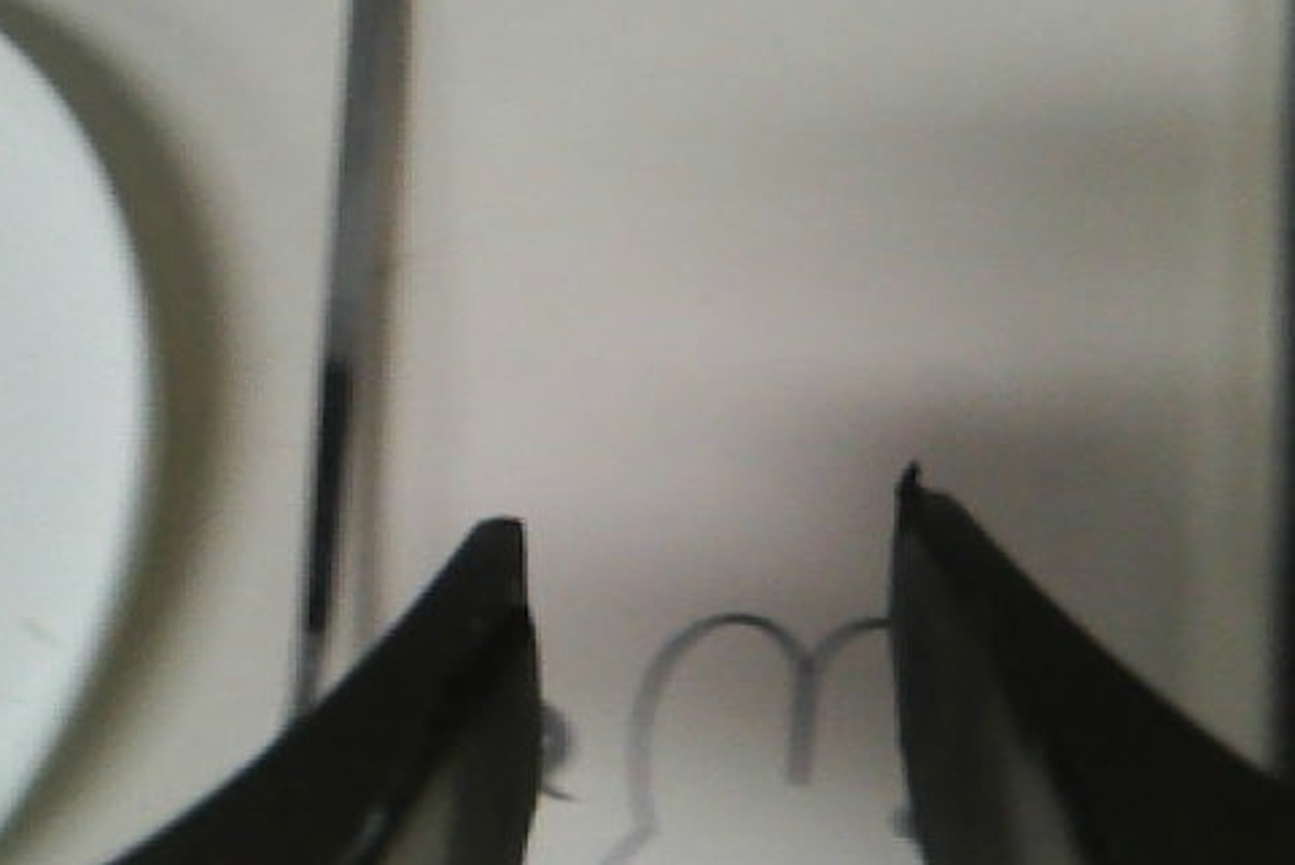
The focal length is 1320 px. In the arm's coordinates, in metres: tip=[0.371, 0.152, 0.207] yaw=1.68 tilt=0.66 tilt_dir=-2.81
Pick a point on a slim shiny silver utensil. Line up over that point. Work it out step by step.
Slim shiny silver utensil: pixel (378, 63)
Spot straight below the gripper: (820, 613)
Offset right in the picture ≈ -0.071 m
Offset up in the picture ≈ 0.092 m
Picture right, in the arm's axes = (cos(yaw), sin(yaw)) = (cos(1.68), sin(1.68)) = (-0.109, 0.994)
Picture up, in the arm's axes = (-sin(yaw), cos(yaw)) = (-0.994, -0.109)
Move = offset right × picture right + offset up × picture up = -0.071 × (-0.109, 0.994) + 0.092 × (-0.994, -0.109) = (-0.084, -0.081) m
Target = tip + move = (0.371, 0.152) + (-0.084, -0.081) = (0.287, 0.071) m
Distance to move = √((-0.084)² + (-0.081)²) = 0.117 m
Lined up to begin with (within 0.02 m)? 0.117 ≥ 0.02, so no
